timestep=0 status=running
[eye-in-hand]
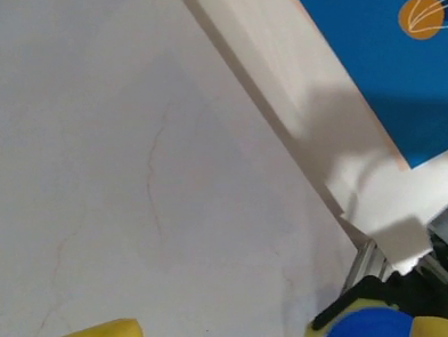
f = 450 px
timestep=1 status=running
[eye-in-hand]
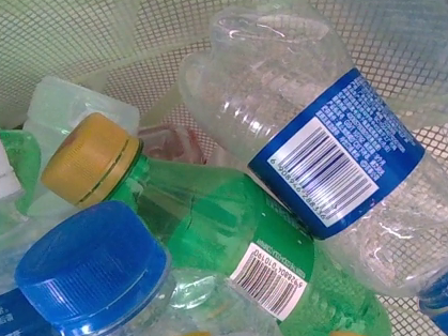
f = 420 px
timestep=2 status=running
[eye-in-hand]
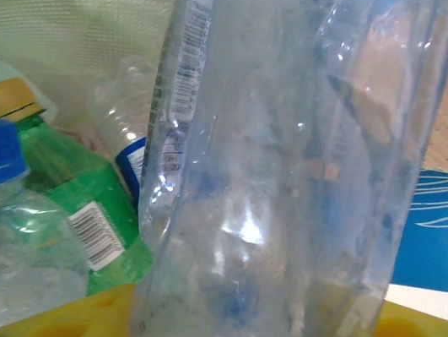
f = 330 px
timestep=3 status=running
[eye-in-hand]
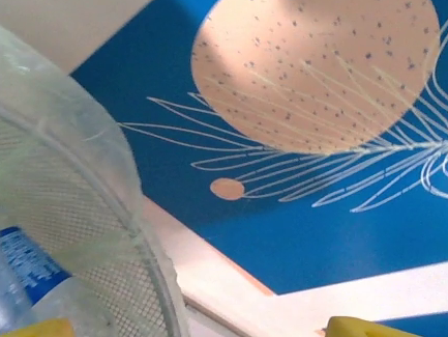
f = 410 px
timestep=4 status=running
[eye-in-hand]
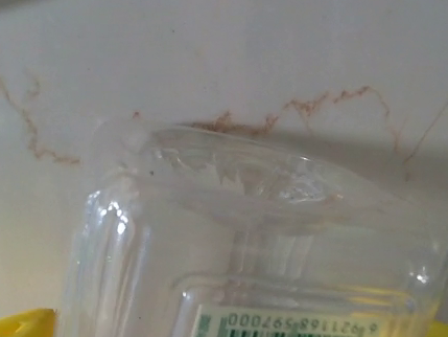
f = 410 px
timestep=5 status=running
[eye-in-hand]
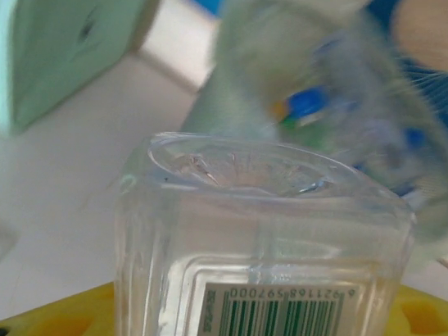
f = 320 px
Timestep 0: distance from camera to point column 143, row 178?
~0.466m.
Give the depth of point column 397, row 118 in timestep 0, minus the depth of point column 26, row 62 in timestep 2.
0.456m.
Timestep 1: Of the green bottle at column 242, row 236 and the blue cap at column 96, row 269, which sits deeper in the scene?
The green bottle.
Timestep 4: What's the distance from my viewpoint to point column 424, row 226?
~0.125m.
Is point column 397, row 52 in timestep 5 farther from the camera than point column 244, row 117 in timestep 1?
Yes.
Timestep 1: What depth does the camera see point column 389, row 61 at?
~0.174m.
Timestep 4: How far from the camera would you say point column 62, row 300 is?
~0.099m.
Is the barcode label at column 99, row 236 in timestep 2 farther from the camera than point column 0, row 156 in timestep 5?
No.
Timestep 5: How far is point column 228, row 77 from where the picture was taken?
~0.237m.
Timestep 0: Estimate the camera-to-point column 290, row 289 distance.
~0.538m.
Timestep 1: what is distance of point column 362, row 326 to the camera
~0.172m.
